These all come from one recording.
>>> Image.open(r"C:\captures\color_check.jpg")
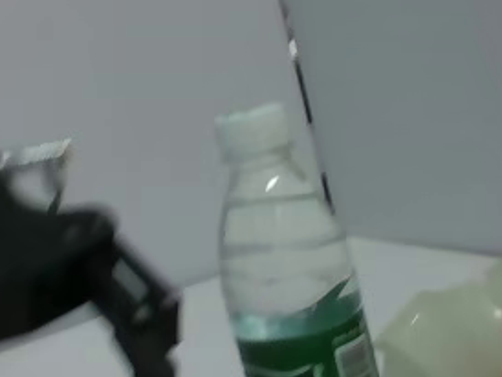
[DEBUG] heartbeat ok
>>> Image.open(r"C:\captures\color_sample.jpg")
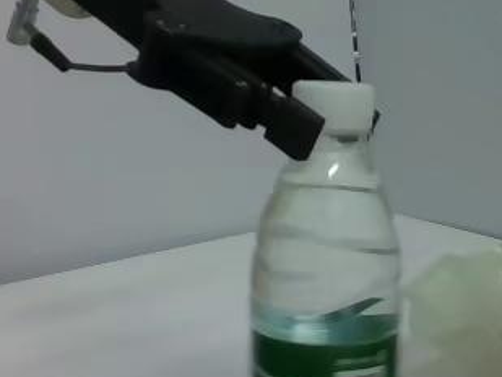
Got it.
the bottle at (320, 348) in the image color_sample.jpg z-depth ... 36.0 cm
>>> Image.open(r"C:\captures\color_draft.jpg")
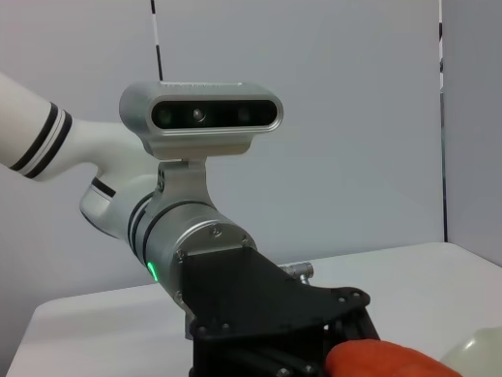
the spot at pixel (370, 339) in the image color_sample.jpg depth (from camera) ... 36.4 cm
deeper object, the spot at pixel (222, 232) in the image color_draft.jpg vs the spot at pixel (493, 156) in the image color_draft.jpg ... the spot at pixel (493, 156) in the image color_draft.jpg
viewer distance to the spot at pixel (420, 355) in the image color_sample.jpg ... 58.5 cm
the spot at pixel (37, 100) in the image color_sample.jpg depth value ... 89.0 cm
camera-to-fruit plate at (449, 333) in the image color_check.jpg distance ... 55.2 cm
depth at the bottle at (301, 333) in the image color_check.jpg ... 46.4 cm
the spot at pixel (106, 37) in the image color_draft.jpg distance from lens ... 78.1 cm
